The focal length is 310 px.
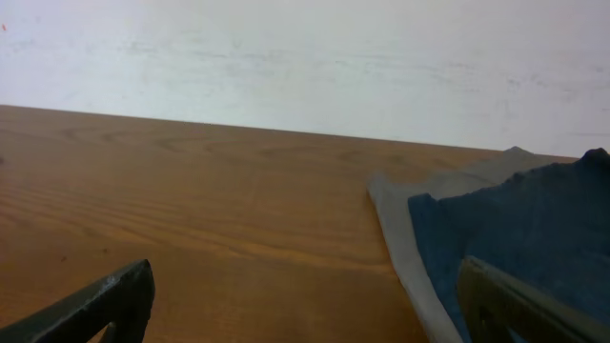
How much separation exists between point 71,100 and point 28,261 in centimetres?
47.3

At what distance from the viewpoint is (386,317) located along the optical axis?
10.77 inches

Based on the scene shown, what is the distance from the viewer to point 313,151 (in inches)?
21.40

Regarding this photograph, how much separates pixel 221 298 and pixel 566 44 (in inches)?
23.48

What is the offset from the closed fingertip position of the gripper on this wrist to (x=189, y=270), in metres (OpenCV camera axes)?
(-0.114, 0.066, 0.217)

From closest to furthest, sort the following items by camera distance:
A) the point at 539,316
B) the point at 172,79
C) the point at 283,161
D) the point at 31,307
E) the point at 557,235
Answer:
1. the point at 539,316
2. the point at 31,307
3. the point at 557,235
4. the point at 283,161
5. the point at 172,79

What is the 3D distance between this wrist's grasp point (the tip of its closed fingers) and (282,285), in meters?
0.220

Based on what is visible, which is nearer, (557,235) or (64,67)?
(557,235)

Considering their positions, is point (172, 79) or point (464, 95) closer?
point (464, 95)

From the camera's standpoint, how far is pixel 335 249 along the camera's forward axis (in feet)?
1.129

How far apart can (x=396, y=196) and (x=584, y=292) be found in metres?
0.208

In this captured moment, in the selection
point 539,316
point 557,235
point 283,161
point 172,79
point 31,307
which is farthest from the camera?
point 172,79

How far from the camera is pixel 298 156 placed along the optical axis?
1.731ft

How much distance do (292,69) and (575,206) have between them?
44.4cm

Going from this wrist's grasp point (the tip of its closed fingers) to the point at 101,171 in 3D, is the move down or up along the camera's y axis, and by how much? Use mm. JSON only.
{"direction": "up", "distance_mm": 32}

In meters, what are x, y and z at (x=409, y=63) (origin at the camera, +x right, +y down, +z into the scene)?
(0.178, -0.178, 0.513)

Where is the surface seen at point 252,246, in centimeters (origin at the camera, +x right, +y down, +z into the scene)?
(-5.6, 8.5, 34.4)

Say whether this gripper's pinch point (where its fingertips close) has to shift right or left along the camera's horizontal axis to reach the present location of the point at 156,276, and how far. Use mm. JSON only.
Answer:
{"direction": "left", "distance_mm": 143}

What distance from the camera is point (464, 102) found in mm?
528

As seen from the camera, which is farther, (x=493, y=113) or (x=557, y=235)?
(x=493, y=113)

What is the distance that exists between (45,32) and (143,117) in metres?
0.232

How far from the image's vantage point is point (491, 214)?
0.371m

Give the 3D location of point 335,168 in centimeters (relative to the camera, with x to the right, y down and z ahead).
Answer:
(5.2, -0.3, 49.7)

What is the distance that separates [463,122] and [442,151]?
0.060 metres

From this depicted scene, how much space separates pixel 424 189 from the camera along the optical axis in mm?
441

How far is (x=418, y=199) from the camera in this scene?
1.339ft

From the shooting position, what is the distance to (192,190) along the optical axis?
432mm
